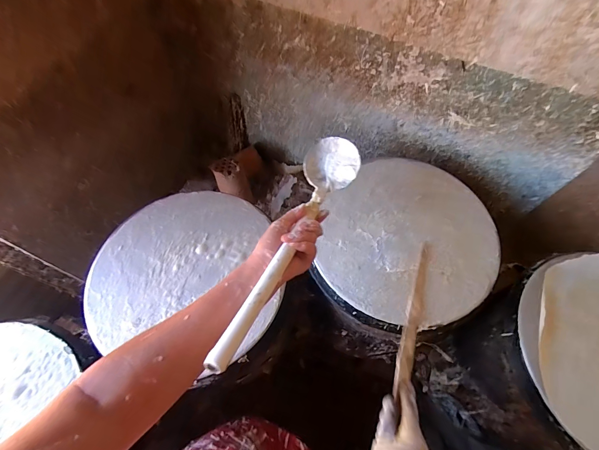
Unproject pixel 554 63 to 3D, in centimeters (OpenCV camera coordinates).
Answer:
(45.7, -29.0, 56.3)

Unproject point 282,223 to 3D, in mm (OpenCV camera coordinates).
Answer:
(-24, -2, 425)

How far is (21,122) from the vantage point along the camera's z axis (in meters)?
0.729

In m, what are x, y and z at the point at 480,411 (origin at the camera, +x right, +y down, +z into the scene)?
(0.416, 0.428, 0.721)

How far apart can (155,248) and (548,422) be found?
0.763 m

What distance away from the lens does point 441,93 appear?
70.0 cm

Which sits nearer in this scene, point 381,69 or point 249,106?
point 381,69

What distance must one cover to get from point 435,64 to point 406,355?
58.0 cm

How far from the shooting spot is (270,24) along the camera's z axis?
778mm

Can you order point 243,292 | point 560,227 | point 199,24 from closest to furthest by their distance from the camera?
point 243,292, point 199,24, point 560,227

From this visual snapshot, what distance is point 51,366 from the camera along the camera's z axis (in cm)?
55.1

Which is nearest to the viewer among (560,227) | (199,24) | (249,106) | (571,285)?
(571,285)

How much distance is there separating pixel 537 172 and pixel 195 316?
0.820 m

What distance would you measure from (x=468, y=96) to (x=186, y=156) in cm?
101.4

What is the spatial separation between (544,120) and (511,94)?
93 millimetres

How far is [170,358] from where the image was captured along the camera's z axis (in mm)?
313

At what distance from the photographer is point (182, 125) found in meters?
1.190

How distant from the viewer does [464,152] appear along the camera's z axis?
31.23 inches

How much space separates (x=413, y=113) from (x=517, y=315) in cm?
49.7

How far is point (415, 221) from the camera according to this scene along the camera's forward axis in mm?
646

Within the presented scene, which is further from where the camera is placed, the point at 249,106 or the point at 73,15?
the point at 249,106

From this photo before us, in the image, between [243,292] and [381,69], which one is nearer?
[243,292]

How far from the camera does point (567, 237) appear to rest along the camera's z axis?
5.533ft
